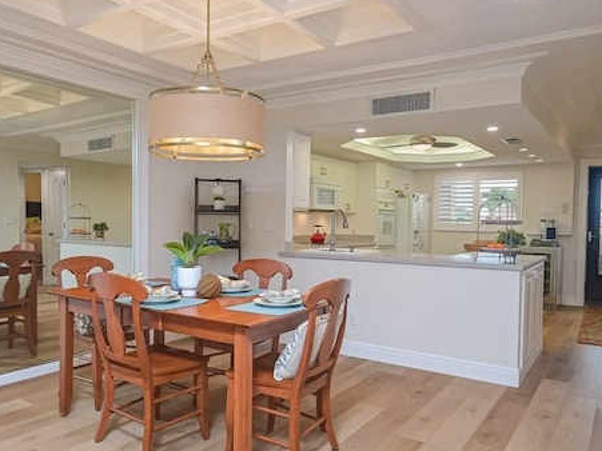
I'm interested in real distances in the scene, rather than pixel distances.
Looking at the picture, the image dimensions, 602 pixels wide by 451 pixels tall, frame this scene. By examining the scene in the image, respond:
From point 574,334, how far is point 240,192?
3.99 metres

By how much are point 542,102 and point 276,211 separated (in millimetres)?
2649

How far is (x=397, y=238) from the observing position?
7.94 meters

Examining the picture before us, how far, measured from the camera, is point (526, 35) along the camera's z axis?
336 centimetres

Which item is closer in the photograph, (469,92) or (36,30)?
(36,30)

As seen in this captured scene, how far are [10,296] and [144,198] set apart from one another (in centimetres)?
138

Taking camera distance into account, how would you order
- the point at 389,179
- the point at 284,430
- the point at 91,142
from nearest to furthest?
the point at 284,430 → the point at 91,142 → the point at 389,179

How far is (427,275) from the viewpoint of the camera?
4.30 meters

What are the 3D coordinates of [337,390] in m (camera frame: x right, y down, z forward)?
(0.26, 1.20, 3.70)

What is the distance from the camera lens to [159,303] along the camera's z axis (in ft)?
8.87

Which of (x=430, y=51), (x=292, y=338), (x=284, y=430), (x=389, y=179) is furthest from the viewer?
(x=389, y=179)

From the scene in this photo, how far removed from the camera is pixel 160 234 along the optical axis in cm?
471

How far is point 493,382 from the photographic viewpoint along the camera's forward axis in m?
4.00

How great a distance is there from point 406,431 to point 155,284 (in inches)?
70.8

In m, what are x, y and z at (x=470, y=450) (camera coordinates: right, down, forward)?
(0.92, 1.23, 2.84)

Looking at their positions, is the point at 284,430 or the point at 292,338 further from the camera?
the point at 284,430

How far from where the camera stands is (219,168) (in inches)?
208

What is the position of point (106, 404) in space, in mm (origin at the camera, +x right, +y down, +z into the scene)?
(-1065, 980, 2675)

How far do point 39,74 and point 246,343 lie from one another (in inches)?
108

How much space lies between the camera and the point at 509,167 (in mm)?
7992

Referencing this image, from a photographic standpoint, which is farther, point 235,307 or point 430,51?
point 430,51

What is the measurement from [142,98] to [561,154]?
5.28m

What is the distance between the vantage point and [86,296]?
2.85 m
